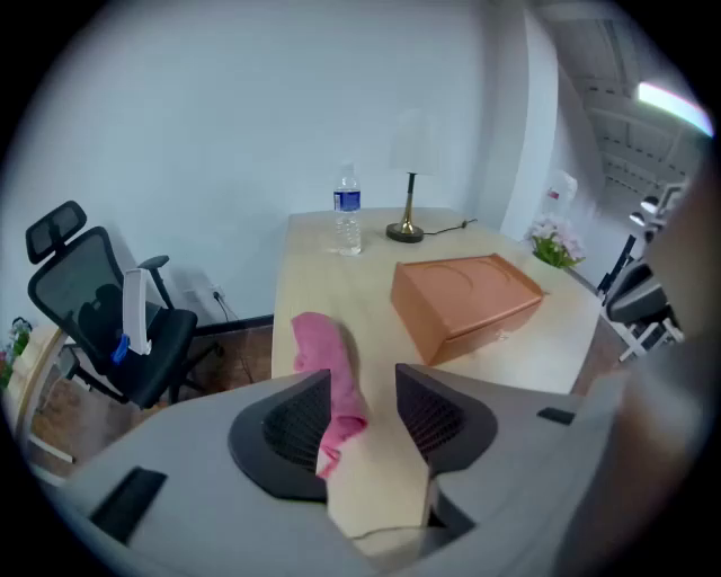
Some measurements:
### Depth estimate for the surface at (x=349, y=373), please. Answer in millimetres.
Around 181 mm.

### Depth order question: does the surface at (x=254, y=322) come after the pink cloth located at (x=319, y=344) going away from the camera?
Yes.

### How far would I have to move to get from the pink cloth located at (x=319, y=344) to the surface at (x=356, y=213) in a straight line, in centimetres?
Around 31.1 cm.

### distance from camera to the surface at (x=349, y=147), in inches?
Around 26.3 in.

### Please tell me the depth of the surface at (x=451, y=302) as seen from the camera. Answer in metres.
Around 0.205 m.

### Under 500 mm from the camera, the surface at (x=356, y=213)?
Yes.

